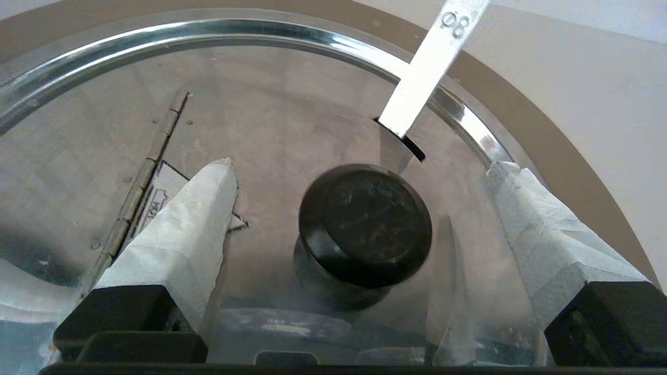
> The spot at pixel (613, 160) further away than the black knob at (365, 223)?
yep
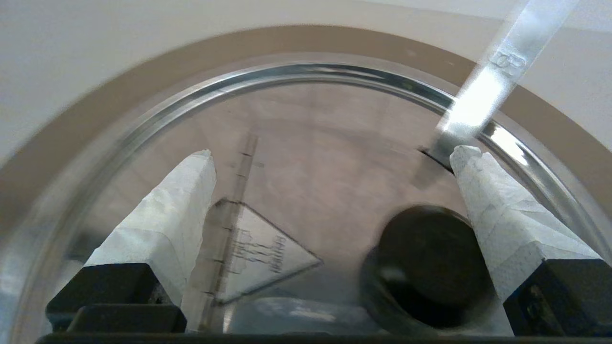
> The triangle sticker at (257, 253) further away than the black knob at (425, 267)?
yep
